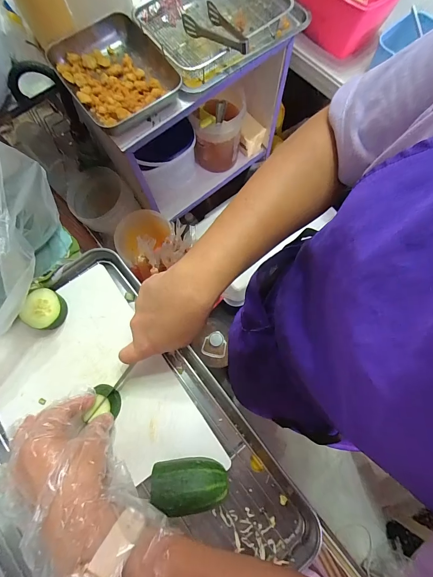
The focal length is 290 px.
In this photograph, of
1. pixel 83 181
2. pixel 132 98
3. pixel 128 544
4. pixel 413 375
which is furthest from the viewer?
pixel 83 181

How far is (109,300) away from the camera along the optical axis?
349 millimetres

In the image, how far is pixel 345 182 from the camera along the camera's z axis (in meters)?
0.269

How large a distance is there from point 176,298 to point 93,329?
15.2 cm

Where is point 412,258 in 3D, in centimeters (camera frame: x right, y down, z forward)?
(10.7, -1.6, 15.7)

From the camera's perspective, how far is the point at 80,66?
627 mm

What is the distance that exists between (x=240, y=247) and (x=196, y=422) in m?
0.199

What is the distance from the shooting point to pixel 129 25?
0.620m

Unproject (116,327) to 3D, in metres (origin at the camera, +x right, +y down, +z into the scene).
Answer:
(-0.119, 0.046, 0.341)

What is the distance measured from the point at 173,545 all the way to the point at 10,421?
22.6 cm

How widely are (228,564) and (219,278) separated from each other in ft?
0.678

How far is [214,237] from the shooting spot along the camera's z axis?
0.853 feet

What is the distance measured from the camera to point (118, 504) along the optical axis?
0.214 metres

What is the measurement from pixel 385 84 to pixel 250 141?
31.15 inches

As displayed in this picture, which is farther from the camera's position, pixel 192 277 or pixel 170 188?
pixel 170 188

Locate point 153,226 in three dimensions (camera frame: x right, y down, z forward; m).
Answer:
(-0.192, -0.188, 0.882)

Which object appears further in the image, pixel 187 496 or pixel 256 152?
pixel 256 152

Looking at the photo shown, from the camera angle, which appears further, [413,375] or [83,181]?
[83,181]

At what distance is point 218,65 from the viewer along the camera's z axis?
24.56 inches

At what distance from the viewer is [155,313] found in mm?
260

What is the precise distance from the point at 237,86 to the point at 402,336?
2.557 feet

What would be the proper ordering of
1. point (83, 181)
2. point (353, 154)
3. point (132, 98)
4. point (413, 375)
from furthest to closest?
1. point (83, 181)
2. point (132, 98)
3. point (353, 154)
4. point (413, 375)

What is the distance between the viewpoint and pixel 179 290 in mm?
244
